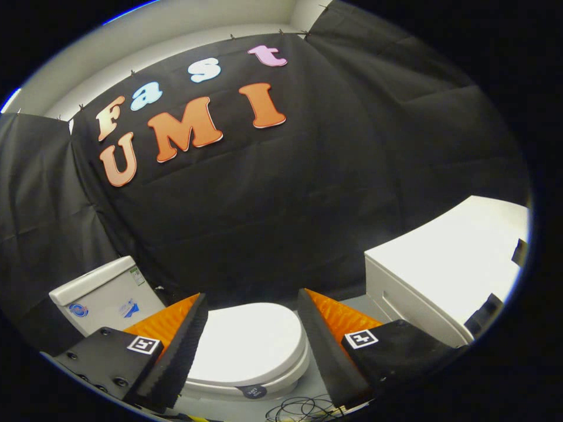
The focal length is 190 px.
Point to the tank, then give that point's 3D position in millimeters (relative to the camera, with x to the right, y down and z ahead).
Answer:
[105,296], at (-490, 288, 298)

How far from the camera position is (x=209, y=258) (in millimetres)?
1121

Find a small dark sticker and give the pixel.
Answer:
[253,391]

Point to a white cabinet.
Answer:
(433, 275)

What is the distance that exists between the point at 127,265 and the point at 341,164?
1.199m

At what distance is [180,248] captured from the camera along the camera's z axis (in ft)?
3.578

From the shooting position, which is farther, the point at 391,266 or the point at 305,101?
the point at 305,101

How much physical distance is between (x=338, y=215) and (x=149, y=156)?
125.2 cm

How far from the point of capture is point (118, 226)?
1.014 meters

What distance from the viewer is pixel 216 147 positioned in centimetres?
97.0

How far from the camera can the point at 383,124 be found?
0.959m

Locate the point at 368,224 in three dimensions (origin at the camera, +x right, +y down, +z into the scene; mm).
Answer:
(582, 100, 1164)

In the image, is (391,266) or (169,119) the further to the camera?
(169,119)

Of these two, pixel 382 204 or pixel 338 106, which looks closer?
pixel 338 106

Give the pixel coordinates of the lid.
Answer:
(248, 343)

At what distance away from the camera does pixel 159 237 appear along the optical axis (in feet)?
3.479

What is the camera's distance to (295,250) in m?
1.155

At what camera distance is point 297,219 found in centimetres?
111.1

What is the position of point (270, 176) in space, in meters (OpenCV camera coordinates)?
(-0.057, -0.220, 1.041)

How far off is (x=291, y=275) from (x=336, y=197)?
0.642 m

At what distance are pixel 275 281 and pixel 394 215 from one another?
990 millimetres
